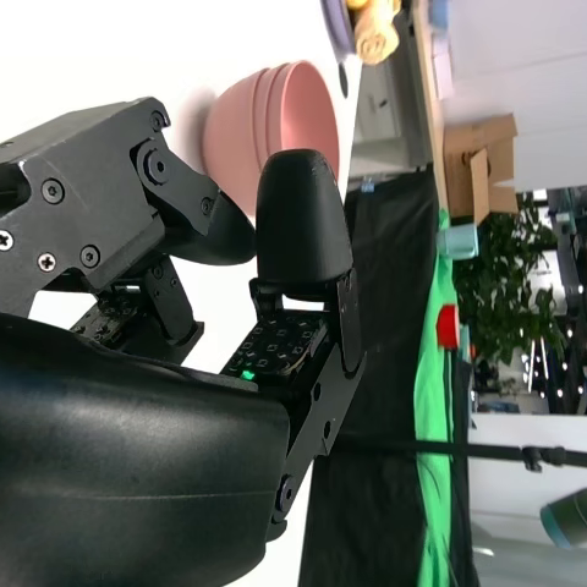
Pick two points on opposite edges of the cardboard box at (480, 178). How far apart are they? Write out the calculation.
True span ≈ 45.0 cm
Endpoints: (480, 123), (481, 222)
Apparent span = √((481 − 480)² + (222 − 123)²) = 99 px
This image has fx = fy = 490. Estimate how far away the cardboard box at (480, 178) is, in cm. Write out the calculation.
Distance = focal length × true span ÷ apparent span = 490 × 45.0 ÷ 99 = 222.7 cm
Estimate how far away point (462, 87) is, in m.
2.156
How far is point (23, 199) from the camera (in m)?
0.079
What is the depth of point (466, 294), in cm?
348.7
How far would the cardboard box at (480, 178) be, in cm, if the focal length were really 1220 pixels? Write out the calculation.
Distance = focal length × true span ÷ apparent span = 1220 × 45.0 ÷ 99 = 554.5 cm
